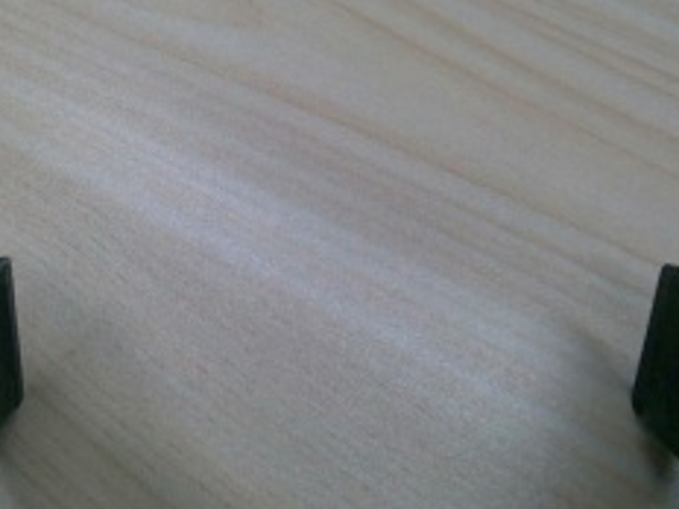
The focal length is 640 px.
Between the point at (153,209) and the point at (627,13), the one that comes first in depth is the point at (153,209).
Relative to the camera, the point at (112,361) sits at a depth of 0.096 meters.
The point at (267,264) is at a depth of 0.106 meters.
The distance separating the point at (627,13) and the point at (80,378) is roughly 0.130 meters.
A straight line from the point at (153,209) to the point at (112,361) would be 0.027 meters long.
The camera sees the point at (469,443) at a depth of 0.097 meters.
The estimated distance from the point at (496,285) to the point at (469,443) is 0.026 meters.
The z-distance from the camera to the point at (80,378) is 0.094 meters.
